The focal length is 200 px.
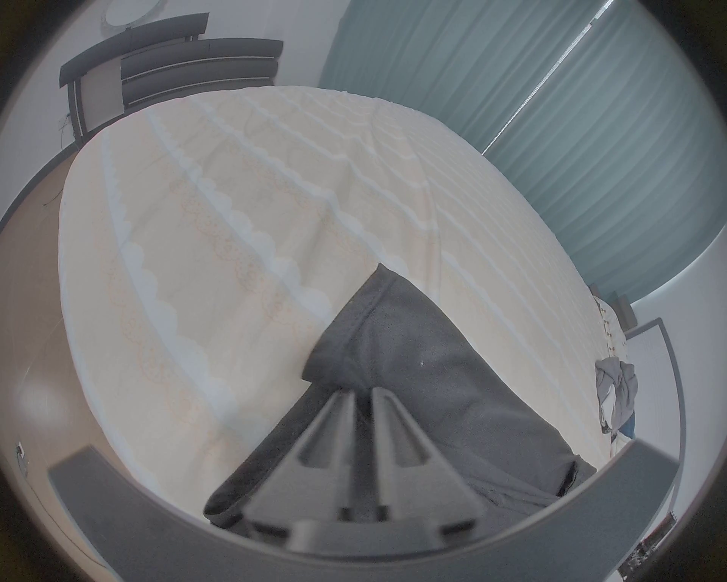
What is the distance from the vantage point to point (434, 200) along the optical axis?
256mm

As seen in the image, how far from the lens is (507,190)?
2.009 ft

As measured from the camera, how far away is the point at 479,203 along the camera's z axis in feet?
1.137

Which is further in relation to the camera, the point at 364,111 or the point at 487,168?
the point at 487,168

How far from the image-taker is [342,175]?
19.7 cm

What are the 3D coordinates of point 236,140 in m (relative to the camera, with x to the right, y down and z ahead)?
(-0.147, -0.175, 0.168)

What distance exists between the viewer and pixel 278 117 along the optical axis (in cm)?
22.2

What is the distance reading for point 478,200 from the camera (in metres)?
0.355

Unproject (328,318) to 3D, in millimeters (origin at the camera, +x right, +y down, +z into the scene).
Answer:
(-22, 17, 122)

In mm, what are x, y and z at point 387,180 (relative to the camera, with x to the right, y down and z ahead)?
(31, -141, 229)

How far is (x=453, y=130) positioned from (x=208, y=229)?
172.0 centimetres

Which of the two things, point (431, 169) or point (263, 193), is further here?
point (431, 169)

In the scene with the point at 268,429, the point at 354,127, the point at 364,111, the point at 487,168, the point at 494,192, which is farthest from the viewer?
the point at 487,168

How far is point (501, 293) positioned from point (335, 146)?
29.8 cm

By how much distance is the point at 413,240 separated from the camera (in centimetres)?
19.2

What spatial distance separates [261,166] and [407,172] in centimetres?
20.8

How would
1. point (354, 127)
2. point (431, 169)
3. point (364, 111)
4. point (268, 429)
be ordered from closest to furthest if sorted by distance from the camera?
point (268, 429) → point (354, 127) → point (431, 169) → point (364, 111)

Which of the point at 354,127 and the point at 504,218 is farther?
the point at 504,218

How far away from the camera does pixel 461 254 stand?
0.220 meters

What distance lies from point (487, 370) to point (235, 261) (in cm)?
20.8

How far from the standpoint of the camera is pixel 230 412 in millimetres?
78

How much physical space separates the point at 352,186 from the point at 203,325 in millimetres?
184

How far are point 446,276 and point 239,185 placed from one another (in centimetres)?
21.1
